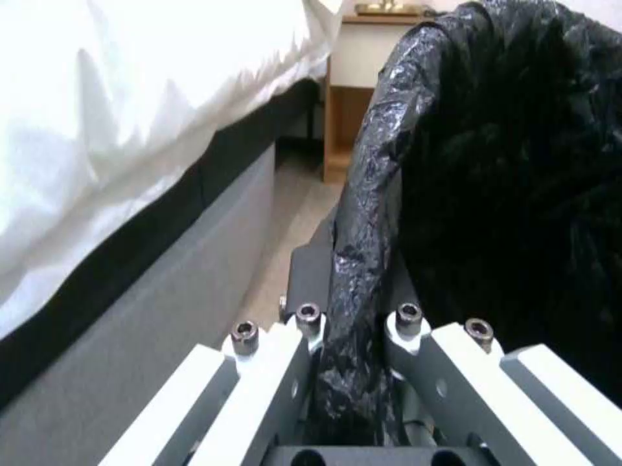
Depth reading at the spot at pixel (104, 189)?
roughly 0.291 meters
What's the camera depth reading for the spot at pixel (243, 301)?
roughly 0.698 meters
Along the viewing direction, how far away is the spot at pixel (261, 75)?
roughly 0.574 meters
Which one is closer to the lens, the spot at pixel (489, 145) or the spot at pixel (126, 364), in this image?
the spot at pixel (489, 145)
